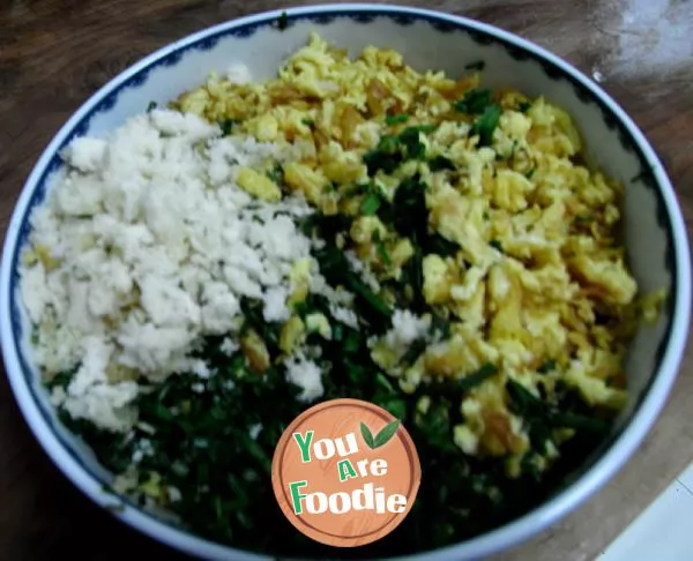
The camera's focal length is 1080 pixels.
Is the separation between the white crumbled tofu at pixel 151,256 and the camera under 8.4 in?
No

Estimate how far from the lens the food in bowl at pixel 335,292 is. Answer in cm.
~34.5 cm

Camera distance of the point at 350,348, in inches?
~13.2 in

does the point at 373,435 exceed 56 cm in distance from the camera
No

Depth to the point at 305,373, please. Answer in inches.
~13.0 in

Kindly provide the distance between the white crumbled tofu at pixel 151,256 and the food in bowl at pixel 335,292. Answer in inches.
~2.3 in

